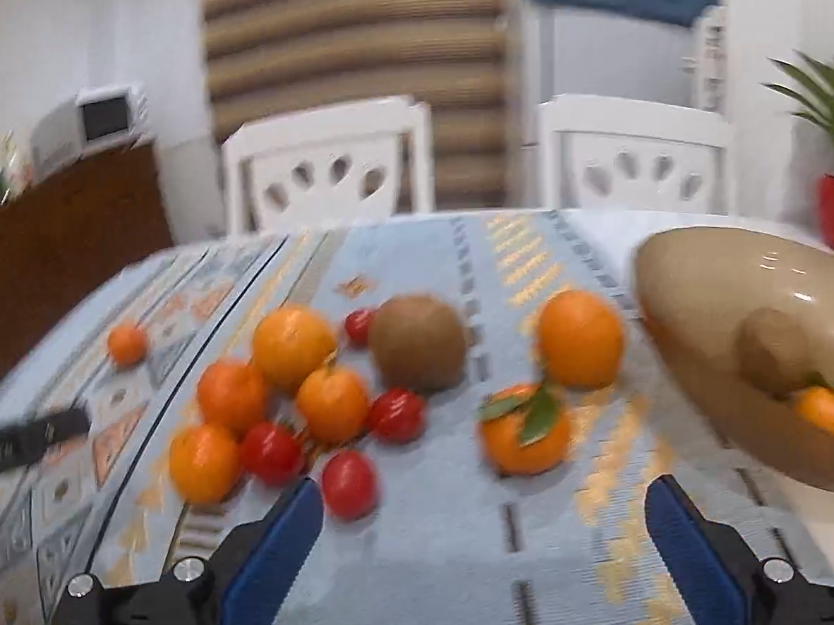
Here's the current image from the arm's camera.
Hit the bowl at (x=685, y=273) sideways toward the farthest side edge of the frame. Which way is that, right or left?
left
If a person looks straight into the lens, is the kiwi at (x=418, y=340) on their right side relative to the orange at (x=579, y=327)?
yes
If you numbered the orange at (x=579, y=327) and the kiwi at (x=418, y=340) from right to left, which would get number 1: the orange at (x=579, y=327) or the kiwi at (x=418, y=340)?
the orange
